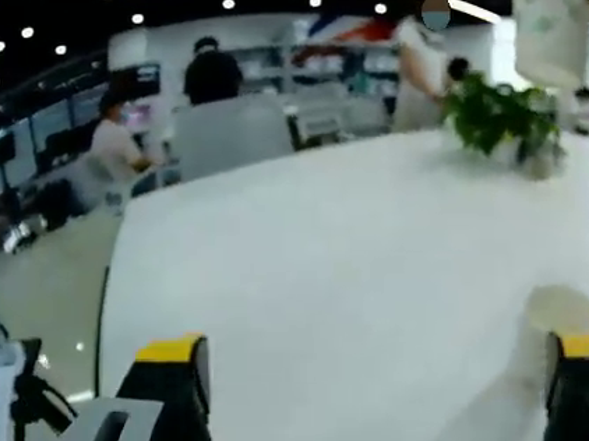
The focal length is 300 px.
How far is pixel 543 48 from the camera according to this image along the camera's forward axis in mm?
108

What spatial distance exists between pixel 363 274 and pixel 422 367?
7.20 inches

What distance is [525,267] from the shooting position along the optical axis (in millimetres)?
353

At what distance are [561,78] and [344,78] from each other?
19.155 feet

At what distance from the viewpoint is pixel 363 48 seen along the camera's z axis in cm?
517.7

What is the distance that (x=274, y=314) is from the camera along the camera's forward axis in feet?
1.244

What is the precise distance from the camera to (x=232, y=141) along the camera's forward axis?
1.088 metres

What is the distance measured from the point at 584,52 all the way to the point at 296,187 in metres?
0.725

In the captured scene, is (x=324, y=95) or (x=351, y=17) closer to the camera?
(x=324, y=95)

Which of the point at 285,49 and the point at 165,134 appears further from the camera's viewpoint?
the point at 285,49

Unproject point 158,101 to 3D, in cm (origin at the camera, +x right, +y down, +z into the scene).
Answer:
(-145.2, -115.9, 264.2)

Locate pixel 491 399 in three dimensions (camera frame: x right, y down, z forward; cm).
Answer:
(17.6, 17.8, 20.0)

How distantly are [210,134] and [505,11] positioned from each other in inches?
258.98

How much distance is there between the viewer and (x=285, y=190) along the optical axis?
31.21 inches

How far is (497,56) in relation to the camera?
164.77 inches

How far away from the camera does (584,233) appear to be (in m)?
0.378

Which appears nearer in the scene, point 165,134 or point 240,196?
point 240,196

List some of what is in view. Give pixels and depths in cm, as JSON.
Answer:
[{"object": "plant", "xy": [505, 120], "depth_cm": 63.5}]
